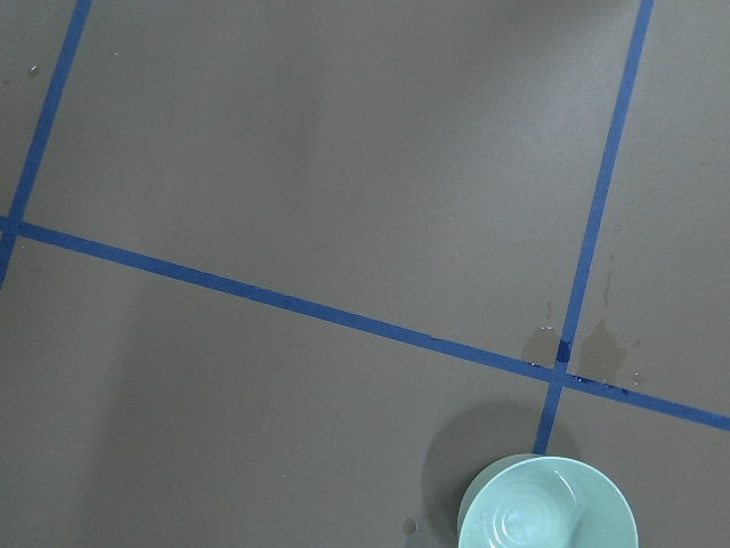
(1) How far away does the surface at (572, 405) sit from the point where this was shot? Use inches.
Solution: About 15.2 in.
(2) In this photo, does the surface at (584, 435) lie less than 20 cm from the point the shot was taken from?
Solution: No.
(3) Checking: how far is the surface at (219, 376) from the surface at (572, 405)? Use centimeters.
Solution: I'd say 25.5 cm.
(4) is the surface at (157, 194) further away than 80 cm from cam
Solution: No.
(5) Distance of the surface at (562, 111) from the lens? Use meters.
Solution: 0.394 m.
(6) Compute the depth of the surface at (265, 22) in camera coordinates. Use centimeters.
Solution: The camera is 38.2 cm from the surface at (265, 22).
